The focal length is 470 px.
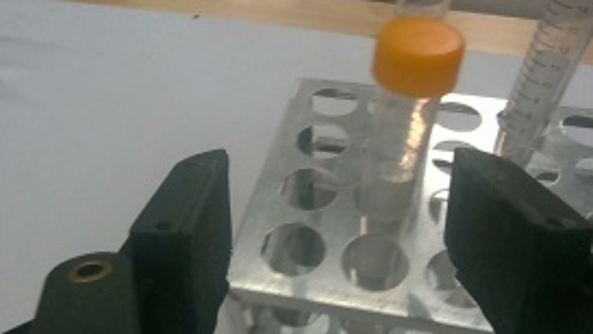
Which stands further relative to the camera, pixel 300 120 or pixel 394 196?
pixel 300 120

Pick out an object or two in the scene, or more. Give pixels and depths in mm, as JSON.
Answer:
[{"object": "orange-capped tube", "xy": [409, 116], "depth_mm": 117}]

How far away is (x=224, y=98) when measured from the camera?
0.310 meters

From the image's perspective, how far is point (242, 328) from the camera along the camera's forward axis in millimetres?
143

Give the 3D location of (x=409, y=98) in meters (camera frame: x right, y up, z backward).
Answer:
(0.027, 0.016, -0.113)

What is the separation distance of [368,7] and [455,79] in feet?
1.153

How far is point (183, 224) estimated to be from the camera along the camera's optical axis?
7.5 centimetres

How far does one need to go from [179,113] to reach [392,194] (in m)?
0.198

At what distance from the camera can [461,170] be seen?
0.097m

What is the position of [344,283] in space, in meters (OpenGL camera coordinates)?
(0.013, -0.031, -0.126)

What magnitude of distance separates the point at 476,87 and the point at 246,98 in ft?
0.495

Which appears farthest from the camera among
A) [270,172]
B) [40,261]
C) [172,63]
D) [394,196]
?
[172,63]

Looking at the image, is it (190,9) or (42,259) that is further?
(190,9)

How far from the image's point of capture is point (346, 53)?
1.133ft

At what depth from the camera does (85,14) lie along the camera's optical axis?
40.0 centimetres

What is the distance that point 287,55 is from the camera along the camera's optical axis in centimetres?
34.6

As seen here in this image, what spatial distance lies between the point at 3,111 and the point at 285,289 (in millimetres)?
269

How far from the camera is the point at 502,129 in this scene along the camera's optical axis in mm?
167
